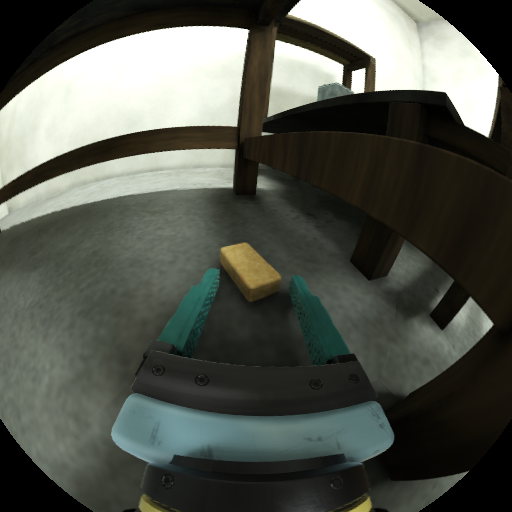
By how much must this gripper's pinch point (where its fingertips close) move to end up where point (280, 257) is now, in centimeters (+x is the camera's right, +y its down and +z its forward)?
(3.2, -2.1, 6.3)

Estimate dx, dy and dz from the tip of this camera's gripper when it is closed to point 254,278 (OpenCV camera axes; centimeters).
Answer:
(0.0, -0.3, -0.9)

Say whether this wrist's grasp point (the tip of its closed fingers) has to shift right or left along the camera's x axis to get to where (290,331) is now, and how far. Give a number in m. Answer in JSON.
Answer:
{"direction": "right", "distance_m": 0.029}

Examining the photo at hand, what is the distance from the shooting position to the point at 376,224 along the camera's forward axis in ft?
0.600

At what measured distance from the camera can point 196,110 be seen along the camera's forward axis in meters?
0.733

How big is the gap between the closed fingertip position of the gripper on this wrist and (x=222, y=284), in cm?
3.5

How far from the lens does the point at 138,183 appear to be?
0.588 meters

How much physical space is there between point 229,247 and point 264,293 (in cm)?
6.6

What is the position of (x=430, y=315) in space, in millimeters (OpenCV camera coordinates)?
(220, 75, 146)

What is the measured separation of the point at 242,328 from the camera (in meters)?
0.138

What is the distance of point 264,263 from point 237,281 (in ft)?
0.103

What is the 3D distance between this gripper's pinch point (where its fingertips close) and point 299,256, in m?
0.093

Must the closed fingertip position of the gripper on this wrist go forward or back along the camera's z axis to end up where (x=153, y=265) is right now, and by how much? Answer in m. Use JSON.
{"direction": "forward", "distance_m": 0.024}

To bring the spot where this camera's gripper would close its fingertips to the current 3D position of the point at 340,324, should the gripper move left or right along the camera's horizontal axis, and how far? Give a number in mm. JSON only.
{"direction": "right", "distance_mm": 78}

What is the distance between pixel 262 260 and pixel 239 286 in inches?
1.38

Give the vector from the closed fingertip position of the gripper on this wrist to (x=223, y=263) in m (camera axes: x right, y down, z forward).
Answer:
(-0.034, -0.015, 0.028)

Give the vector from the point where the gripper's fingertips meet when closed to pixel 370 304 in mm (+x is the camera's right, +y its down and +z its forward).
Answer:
(126, 30, 1)

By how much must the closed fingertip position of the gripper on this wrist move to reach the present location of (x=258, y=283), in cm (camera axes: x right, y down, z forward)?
(0.3, 0.1, -1.3)

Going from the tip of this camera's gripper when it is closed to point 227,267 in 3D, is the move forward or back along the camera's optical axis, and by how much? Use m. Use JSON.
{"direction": "forward", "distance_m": 0.020}

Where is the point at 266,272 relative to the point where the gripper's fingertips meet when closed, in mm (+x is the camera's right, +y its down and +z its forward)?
(11, -8, 0)
